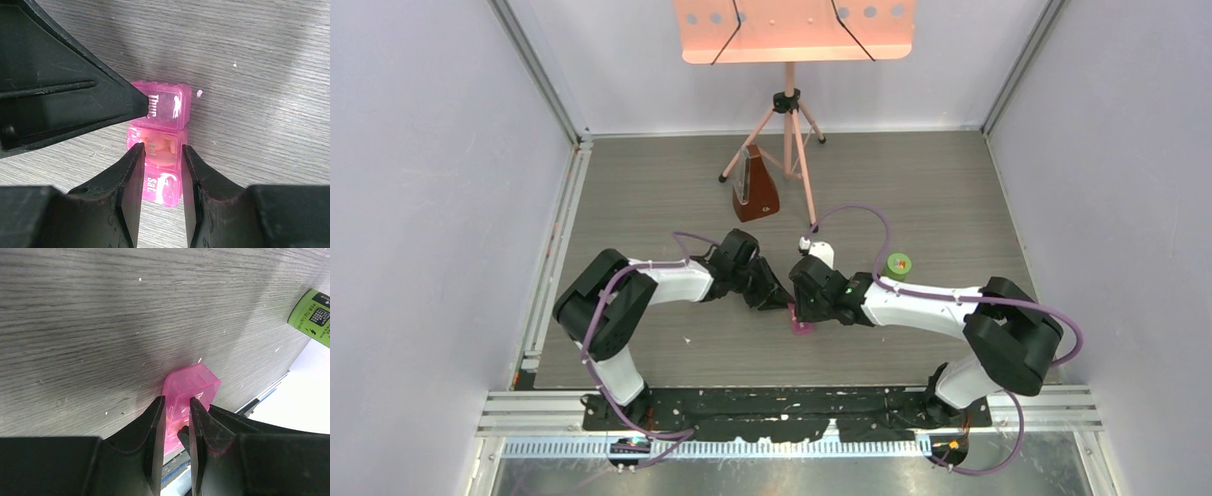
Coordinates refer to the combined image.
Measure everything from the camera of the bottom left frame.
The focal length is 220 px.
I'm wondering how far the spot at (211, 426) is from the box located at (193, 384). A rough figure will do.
2 inches
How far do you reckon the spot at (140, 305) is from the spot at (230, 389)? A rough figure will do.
9 inches
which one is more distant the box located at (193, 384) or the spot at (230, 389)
the spot at (230, 389)
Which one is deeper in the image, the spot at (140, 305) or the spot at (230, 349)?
the spot at (230, 349)
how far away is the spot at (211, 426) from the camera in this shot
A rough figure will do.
4 inches
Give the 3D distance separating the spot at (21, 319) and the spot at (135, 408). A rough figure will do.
4 inches
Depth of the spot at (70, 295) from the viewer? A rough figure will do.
3 inches
